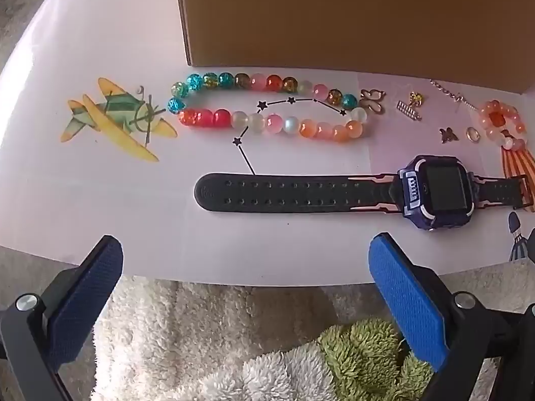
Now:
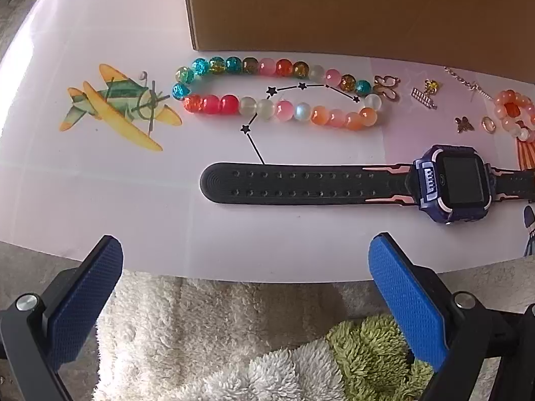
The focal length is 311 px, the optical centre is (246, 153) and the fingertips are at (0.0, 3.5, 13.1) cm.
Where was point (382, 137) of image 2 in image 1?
[368, 149]
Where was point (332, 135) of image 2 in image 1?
[320, 146]
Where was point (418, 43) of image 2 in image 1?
[401, 57]
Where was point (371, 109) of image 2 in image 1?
[357, 121]
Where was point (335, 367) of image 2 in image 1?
[326, 369]
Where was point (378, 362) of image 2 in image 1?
[368, 364]
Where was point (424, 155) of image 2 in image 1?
[408, 165]
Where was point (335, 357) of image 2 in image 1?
[326, 359]
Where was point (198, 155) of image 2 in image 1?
[192, 165]
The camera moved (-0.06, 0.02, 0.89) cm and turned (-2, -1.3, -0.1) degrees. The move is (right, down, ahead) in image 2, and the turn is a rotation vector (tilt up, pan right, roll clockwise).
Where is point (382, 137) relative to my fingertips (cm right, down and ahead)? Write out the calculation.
Same point in image 1: (368, 149)
Lens distortion: small
Without the rotation = (368, 149) rotated by (2, 1.3, 0.1) degrees = (376, 138)
Disparity in x = 376 - 382 = -6 px, too small to triangulate
Depth ~ 15.7 cm
Right of the camera ~ 7.4 cm
Down from the camera ~ -0.9 cm
From the fingertips = (right, down, depth) - fingertips = (7.4, -0.9, 15.7) - (0.0, 3.5, 13.1) = (7.4, -4.4, 2.6) cm
Between the fingers? no
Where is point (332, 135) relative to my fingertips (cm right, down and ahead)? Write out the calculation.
Same point in image 1: (320, 146)
Lens distortion: small
Without the rotation = (320, 146) rotated by (2, 1.3, 0.1) degrees = (328, 135)
Disparity in x = 328 - 332 = -4 px, too small to triangulate
Depth ~ 15.6 cm
Right of the camera = (x - centre x) * depth / focal length = (332 - 246) * 15.6 / 311 = 4.3 cm
Down from the camera = (y - centre y) * depth / focal length = (135 - 153) * 15.6 / 311 = -0.9 cm
From the fingertips = (right, down, depth) - fingertips = (4.3, -0.9, 15.6) - (0.0, 3.5, 13.1) = (4.3, -4.4, 2.5) cm
Between the fingers? no
